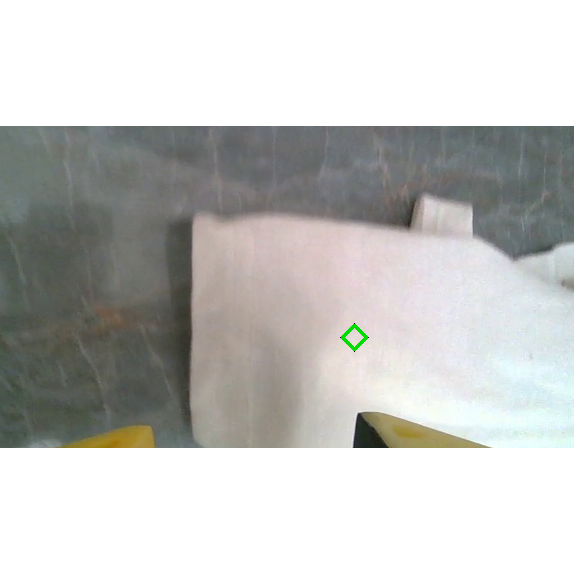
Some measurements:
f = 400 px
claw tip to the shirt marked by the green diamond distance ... 5.8 centimetres.
